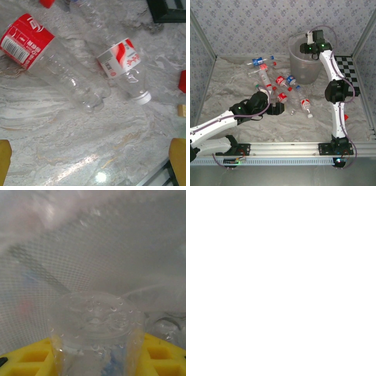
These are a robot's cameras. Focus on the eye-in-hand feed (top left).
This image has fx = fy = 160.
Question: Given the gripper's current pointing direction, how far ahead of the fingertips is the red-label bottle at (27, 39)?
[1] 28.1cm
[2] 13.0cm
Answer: 2

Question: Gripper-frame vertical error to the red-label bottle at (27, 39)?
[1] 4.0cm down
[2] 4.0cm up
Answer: 2

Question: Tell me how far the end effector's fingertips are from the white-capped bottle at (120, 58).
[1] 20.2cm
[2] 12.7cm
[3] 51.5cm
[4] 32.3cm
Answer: 1

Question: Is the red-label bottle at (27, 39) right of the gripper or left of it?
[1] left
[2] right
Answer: 1

